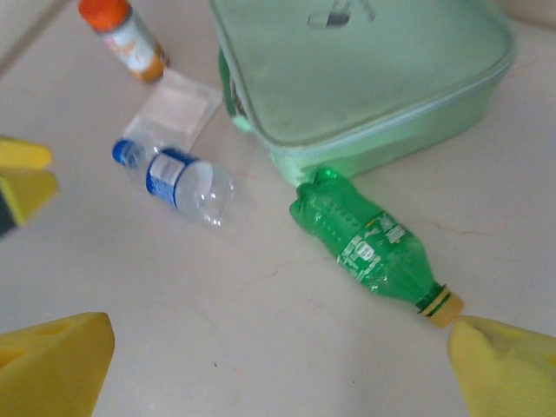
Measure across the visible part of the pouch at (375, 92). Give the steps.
Actual size ≈ 24.3 cm
Edges: (224, 92), (493, 92)
Apparent size = 493 − 224 = 269 px
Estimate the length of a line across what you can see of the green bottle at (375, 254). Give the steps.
Actual size ≈ 5.9 cm
Edges: (355, 279), (401, 223)
Apparent size = √((401 − 355)² + (279 − 223)²) = 72 px
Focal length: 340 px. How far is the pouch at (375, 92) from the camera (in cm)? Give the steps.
Distance from the camera = focal length × actual size ÷ apparent size = 340 × 24.3 ÷ 269 = 30.7 cm
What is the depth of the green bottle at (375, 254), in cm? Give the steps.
Distance from the camera = focal length × actual size ÷ apparent size = 340 × 5.9 ÷ 72 = 27.9 cm
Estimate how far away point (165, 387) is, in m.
0.325
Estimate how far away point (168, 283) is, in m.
0.360
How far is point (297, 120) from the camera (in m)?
0.283
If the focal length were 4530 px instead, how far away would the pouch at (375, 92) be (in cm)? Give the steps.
Distance from the camera = focal length × actual size ÷ apparent size = 4530 × 24.3 ÷ 269 = 409.2 cm
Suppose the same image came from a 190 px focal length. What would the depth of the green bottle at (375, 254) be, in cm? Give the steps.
Distance from the camera = focal length × actual size ÷ apparent size = 190 × 5.9 ÷ 72 = 15.6 cm
